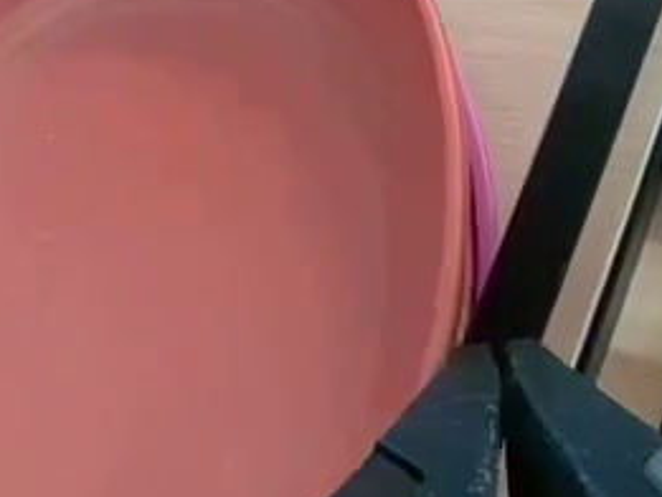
- What is the depth value of the black shelf leg at column 607, row 110 (m)? Number only.
= 0.119
- Which is farther out, the spot at pixel column 630, row 51 or the terracotta plate at column 72, row 262?
= terracotta plate at column 72, row 262
- What distance is there between the terracotta plate at column 72, row 262 and the spot at pixel column 612, row 442 (m)? Number only.
= 0.136
- Taking 0.3 m as the threshold, is the spot at pixel column 292, row 267 beyond it from the camera? Write 1 for yes and 0 for no.
= 0
- For this image, is the camera closer to the spot at pixel column 612, row 442 or not, when compared with the spot at pixel column 69, row 143? Write 1 for yes and 0 for no.
= 1
